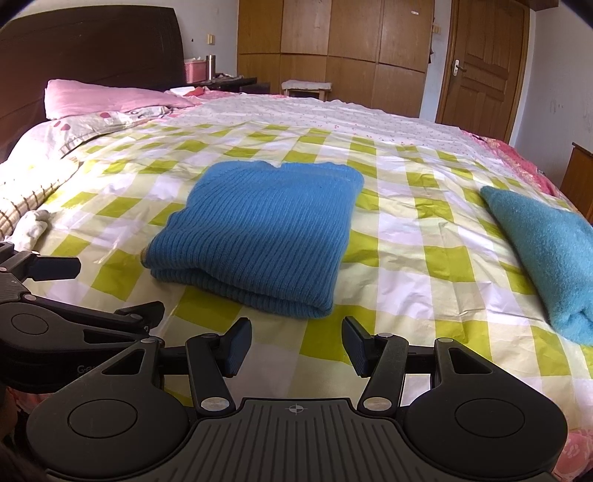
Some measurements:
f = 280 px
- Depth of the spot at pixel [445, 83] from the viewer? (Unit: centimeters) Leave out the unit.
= 209.6
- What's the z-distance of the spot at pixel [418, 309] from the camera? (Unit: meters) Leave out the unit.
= 0.229
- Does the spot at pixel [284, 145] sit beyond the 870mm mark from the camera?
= no
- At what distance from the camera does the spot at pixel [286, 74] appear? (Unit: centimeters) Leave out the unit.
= 205.5
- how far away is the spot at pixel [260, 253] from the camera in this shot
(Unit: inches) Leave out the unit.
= 8.4
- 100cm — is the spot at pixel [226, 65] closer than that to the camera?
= no
